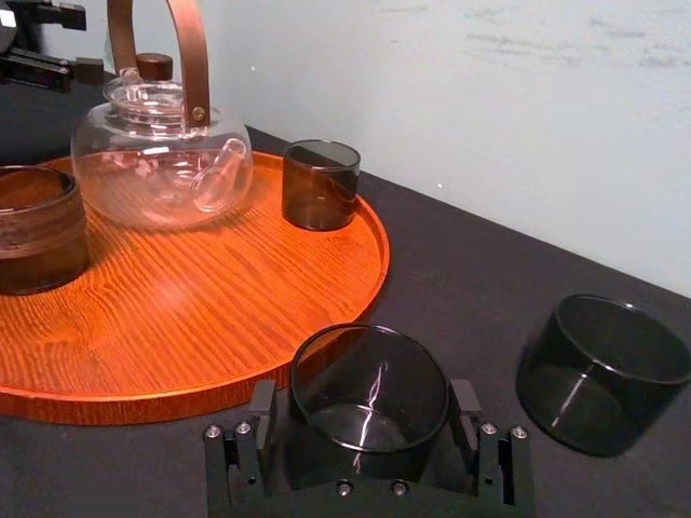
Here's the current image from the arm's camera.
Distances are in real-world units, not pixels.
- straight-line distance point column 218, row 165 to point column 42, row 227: 11.9 cm
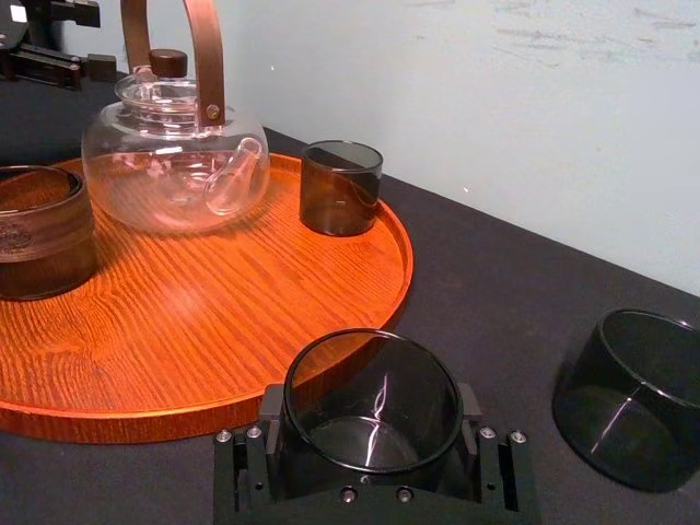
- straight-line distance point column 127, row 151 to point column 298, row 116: 30.5 cm
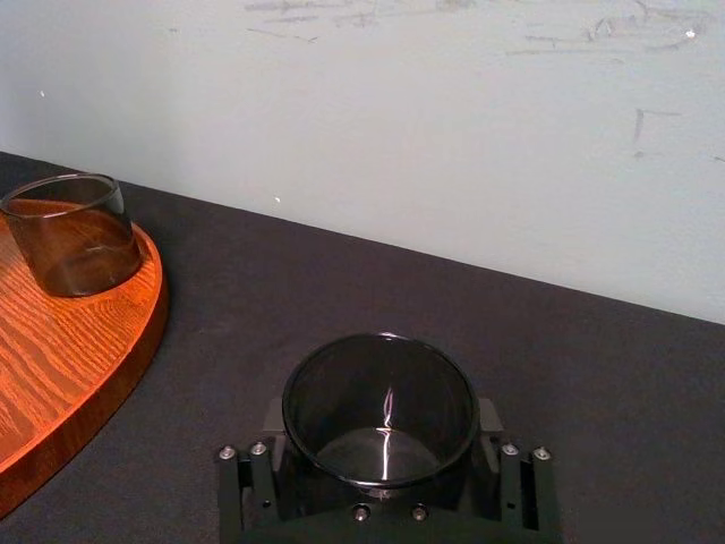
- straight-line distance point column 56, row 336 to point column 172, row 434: 11.5 cm
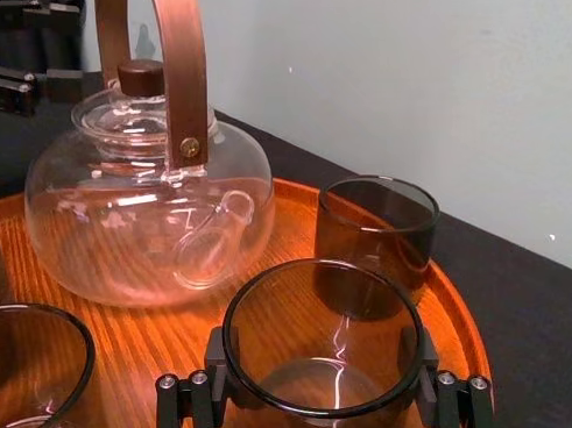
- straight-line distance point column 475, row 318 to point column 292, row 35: 34.4 cm
